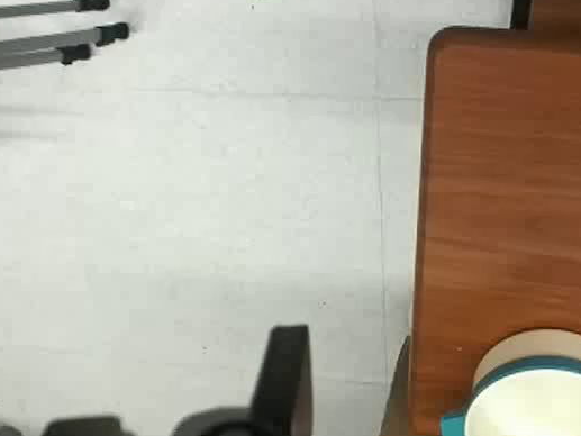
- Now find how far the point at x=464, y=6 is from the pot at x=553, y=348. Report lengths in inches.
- approx 32.0in
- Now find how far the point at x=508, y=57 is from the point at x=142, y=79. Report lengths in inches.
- approx 41.9in
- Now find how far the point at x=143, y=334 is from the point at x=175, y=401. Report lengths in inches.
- approx 8.2in
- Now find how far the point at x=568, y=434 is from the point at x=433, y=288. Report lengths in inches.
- approx 6.1in
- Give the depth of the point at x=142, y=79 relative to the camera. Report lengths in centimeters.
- It's 150.8cm away.
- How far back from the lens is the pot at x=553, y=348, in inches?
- Its depth is about 23.3in.
